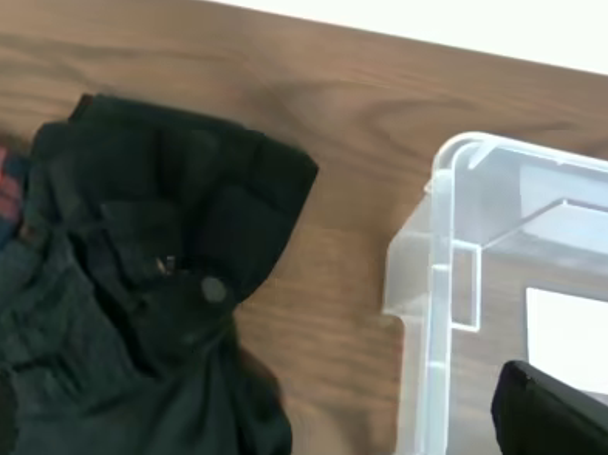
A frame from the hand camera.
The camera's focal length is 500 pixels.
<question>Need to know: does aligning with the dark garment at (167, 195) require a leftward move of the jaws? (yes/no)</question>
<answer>yes</answer>
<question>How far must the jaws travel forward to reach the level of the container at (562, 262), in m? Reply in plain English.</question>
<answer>Ignoring sideways offset, the container at (562, 262) is ahead of the fingertips along the approach axis by 0.27 m.</answer>
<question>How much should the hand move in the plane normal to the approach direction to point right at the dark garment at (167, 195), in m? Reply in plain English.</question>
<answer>Aligning the claw with the dark garment at (167, 195) in the gripper frame takes 0.05 m to the left and 0.07 m down.</answer>
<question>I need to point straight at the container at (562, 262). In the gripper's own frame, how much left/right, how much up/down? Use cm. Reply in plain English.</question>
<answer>The alignment correction needed for the container at (562, 262) in the gripper's own frame is 26 cm to the right and 14 cm down.</answer>
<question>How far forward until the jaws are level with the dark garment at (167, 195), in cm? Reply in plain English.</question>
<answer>Along the gripper's pointing direction, the dark garment at (167, 195) lies ahead of the fingertips by 25 cm.</answer>
